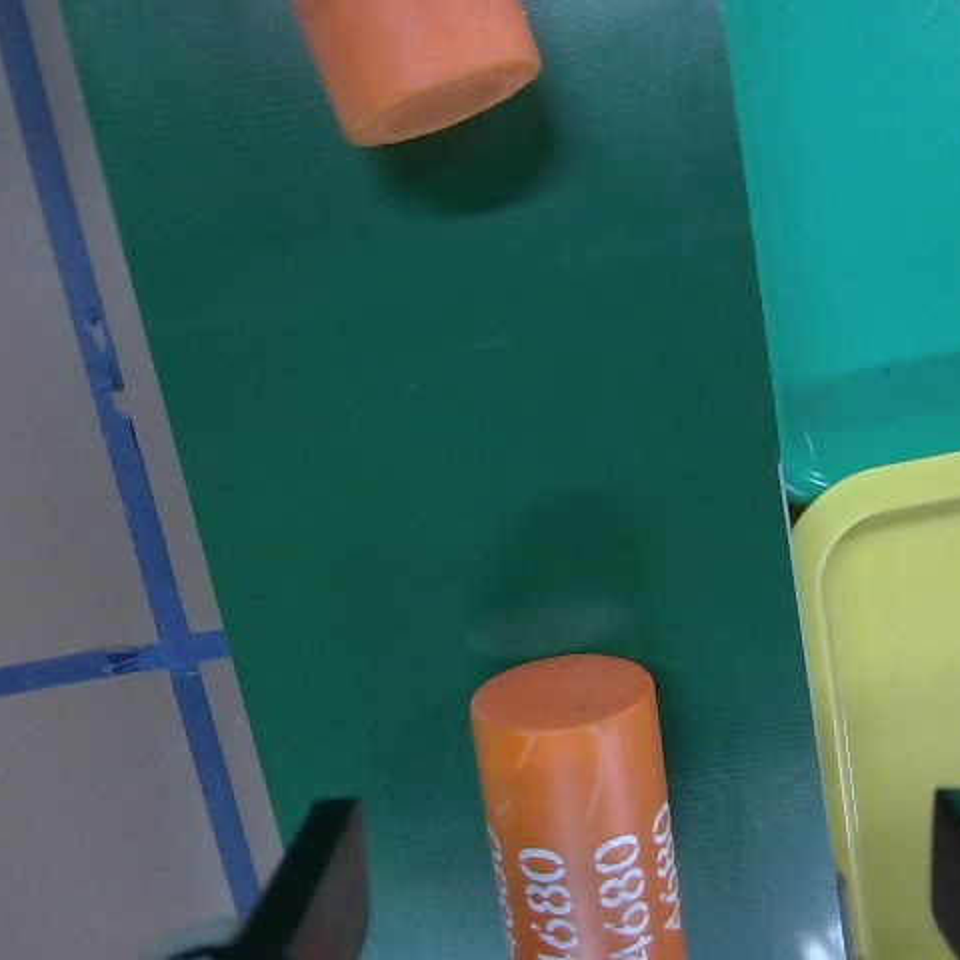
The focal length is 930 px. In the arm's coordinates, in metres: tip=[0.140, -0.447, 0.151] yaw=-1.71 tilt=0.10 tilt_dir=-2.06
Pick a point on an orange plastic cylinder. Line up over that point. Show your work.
Orange plastic cylinder: at (563, 725)
Going straight down, the gripper lands at: (604, 701)
Offset right in the picture: about -0.010 m
Offset up in the picture: about -0.002 m
Picture right, in the arm's axes = (cos(yaw), sin(yaw)) = (cos(-1.71), sin(-1.71)) = (-0.139, -0.990)
Picture up, in the arm's axes = (-sin(yaw), cos(yaw)) = (0.990, -0.139)
Move = offset right * picture right + offset up * picture up = -0.010 * (-0.139, -0.990) + (-0.002) * (0.990, -0.139) = (-0.001, 0.010) m
New position = tip + move = (0.140, -0.447) + (-0.001, 0.010) = (0.139, -0.437) m
Distance to move = sqrt((-0.001)^2 + 0.010^2) = 0.010 m
Lined up before the move (within 0.02 m)? 0.010 < 0.02, so yes
